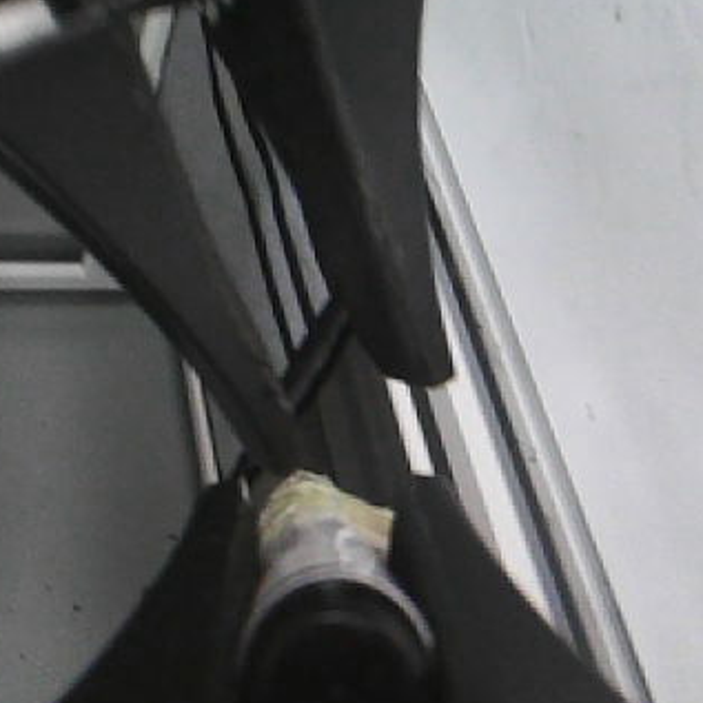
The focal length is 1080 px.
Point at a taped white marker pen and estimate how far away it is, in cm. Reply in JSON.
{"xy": [327, 650], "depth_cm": 7.9}
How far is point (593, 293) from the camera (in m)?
0.387
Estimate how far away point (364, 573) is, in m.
0.087
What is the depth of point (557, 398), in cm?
40.8
